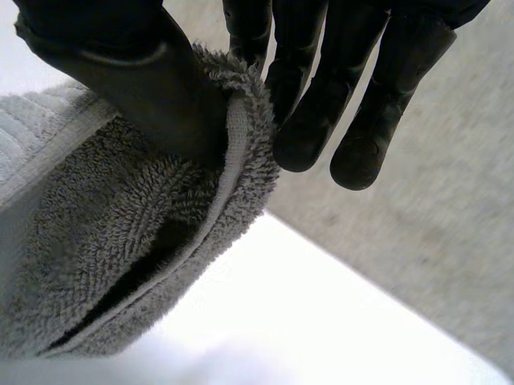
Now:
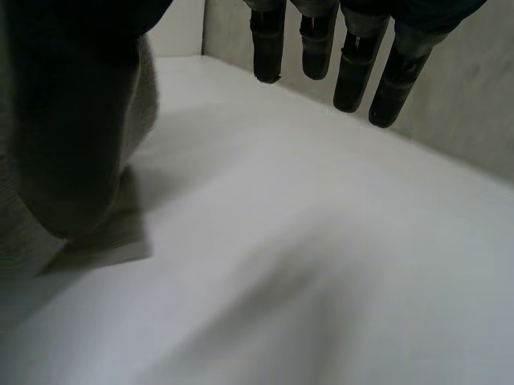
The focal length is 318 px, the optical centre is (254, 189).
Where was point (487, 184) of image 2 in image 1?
[307, 249]
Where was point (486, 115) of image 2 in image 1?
[311, 197]
